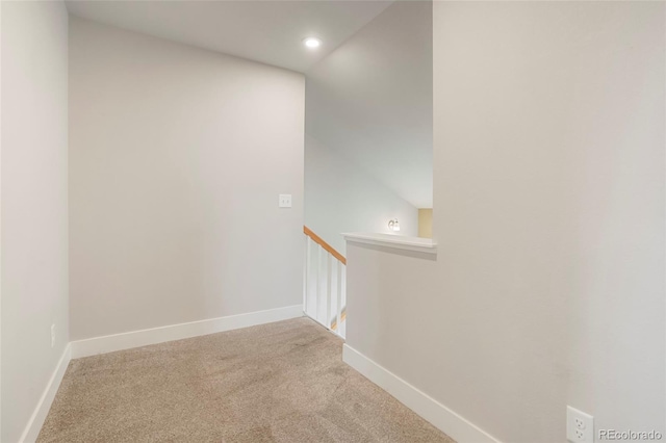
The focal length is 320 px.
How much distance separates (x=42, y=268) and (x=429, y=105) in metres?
2.89

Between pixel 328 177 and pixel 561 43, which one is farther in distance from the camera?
pixel 328 177

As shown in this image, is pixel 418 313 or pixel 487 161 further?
pixel 418 313

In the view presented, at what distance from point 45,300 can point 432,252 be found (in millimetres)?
1917

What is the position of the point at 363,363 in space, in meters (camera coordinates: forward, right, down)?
(1.91, 0.19, 0.86)

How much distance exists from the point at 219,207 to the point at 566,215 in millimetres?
2301

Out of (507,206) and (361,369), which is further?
(361,369)

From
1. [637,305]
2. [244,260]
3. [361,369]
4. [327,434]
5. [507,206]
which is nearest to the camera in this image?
[637,305]

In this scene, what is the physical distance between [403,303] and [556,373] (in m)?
0.70

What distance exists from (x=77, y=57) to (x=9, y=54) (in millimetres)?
1103

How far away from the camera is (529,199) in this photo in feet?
3.67

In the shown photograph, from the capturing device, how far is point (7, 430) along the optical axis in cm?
111

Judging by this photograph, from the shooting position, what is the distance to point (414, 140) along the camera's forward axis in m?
3.48

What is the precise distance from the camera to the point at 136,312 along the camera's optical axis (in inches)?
90.7

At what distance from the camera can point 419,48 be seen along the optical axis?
2.27 meters

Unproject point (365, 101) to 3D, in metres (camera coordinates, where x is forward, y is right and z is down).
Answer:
(3.13, 0.33, -1.19)

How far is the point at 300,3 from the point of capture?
1938 mm

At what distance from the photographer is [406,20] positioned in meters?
2.08

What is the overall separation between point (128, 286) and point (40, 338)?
0.80m

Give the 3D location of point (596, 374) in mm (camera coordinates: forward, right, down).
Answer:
(961, 804, 468)

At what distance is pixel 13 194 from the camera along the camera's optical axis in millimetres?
1195

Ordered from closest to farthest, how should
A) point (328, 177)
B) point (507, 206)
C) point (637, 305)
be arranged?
point (637, 305) < point (507, 206) < point (328, 177)

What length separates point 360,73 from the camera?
9.05 feet
